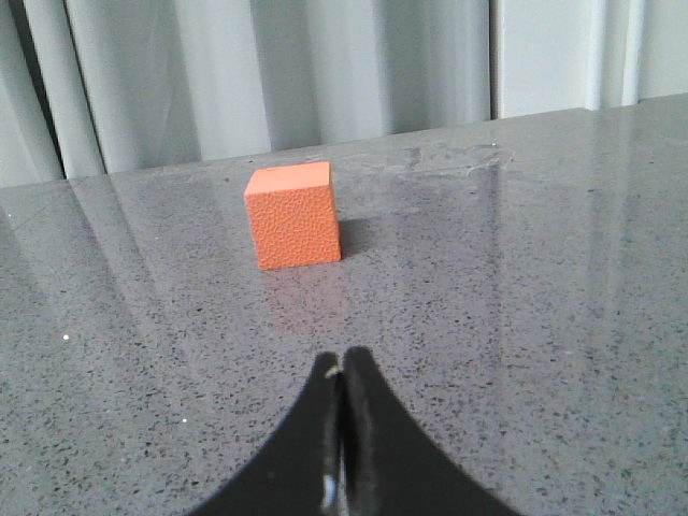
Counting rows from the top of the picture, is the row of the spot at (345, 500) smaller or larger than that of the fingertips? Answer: larger
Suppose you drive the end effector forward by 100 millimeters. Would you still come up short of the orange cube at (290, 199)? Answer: yes
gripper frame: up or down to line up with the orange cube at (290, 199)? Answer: down
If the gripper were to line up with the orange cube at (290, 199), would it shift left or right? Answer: left
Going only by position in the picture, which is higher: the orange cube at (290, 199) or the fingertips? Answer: the orange cube at (290, 199)
